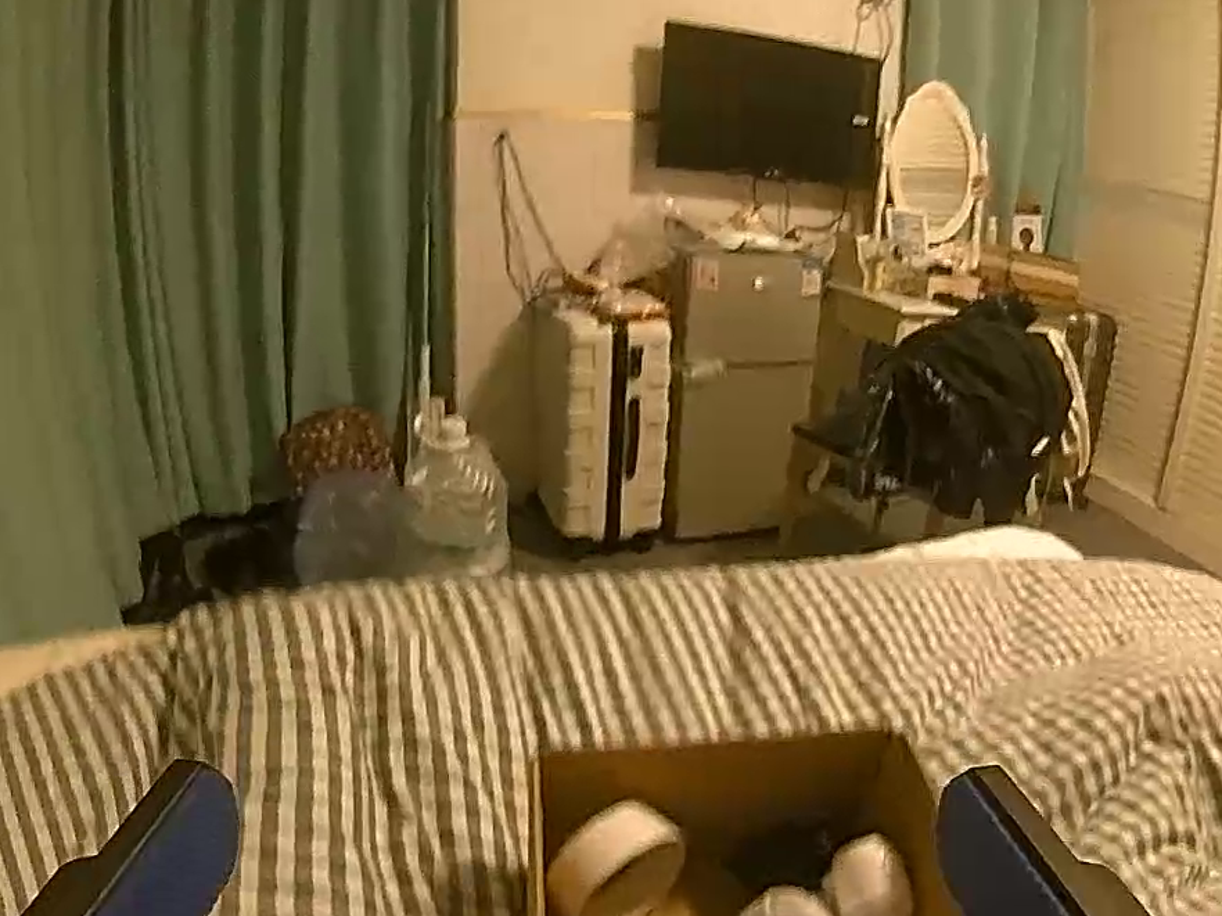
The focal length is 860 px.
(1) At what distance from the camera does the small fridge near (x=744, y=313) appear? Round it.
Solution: 2.2 m
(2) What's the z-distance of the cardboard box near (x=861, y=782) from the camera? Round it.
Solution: 0.5 m
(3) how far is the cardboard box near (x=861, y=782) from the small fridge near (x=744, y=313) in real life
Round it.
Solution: 1.8 m
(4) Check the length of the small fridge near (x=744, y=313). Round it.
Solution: 0.8 m
